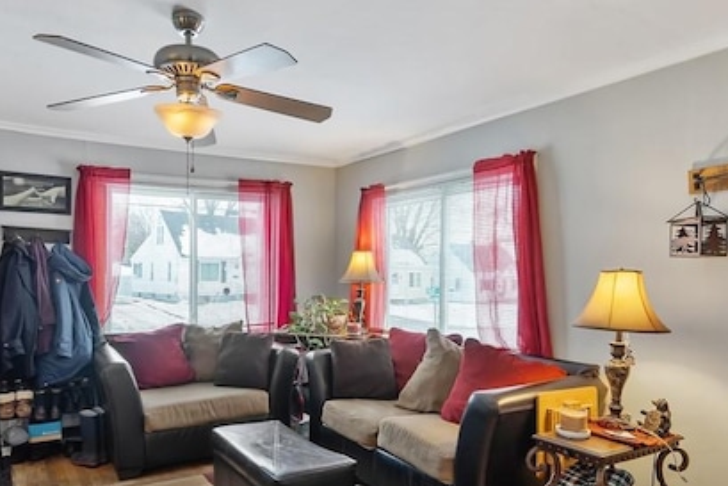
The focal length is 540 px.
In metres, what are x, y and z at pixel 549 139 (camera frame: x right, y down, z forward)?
(1.07, -0.59, 3.39)

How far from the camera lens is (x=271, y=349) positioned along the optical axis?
3.97m

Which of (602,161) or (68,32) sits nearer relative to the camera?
(68,32)

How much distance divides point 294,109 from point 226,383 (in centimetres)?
230

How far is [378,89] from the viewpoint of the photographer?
3.25 metres

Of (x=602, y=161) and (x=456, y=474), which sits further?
(x=602, y=161)

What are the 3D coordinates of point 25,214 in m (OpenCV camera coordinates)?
(-2.44, -0.21, 3.74)

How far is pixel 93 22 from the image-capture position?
2.26 meters

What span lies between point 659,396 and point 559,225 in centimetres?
106

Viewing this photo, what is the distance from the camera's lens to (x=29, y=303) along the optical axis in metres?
3.27

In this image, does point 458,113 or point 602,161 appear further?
point 458,113

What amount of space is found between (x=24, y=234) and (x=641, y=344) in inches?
156

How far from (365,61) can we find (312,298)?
2641 mm

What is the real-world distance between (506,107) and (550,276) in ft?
3.60

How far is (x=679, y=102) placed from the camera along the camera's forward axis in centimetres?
281

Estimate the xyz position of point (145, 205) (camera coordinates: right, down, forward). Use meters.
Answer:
(-1.78, -0.30, 4.32)

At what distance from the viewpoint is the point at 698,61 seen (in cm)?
276

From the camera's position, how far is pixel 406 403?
3242mm

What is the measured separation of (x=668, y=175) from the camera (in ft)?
9.26

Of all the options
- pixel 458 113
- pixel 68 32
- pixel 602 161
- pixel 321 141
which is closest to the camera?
pixel 68 32

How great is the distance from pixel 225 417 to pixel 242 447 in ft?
3.48

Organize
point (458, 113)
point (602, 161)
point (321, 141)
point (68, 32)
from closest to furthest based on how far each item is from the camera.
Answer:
point (68, 32)
point (602, 161)
point (458, 113)
point (321, 141)

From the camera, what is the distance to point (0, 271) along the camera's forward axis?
3.24 m
